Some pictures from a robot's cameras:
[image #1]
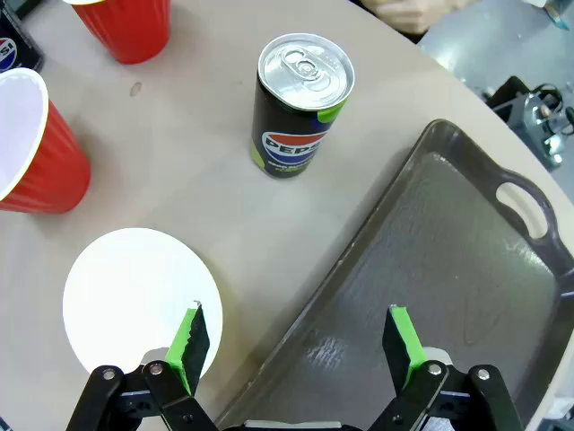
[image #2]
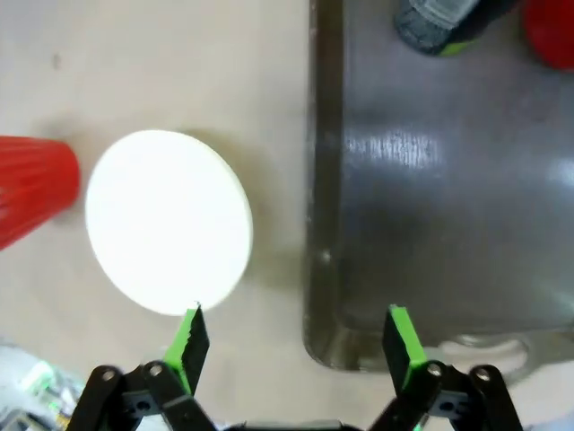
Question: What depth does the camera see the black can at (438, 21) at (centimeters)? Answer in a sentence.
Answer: That's 11.8 cm.

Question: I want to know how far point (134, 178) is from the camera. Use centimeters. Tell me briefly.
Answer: 18.0 cm from the camera.

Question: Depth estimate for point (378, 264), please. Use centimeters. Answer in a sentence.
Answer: The camera is 21.3 cm from point (378, 264).

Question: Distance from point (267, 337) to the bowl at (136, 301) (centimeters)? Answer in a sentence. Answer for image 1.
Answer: My estimate is 10.2 cm.

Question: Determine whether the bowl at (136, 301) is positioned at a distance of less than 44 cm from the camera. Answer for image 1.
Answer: yes

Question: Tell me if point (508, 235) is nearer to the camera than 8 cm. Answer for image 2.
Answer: no

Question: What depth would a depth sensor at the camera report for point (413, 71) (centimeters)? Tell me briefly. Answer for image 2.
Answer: About 17.6 cm.

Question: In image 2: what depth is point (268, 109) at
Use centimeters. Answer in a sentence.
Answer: I'd estimate 20.0 cm.

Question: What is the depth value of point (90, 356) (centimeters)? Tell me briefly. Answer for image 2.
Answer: About 29.6 cm from the camera.

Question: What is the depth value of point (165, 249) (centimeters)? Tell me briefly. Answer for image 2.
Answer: Roughly 19.2 cm from the viewpoint.

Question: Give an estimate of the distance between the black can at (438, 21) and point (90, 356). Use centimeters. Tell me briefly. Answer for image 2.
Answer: Best guess: 42.1 cm.

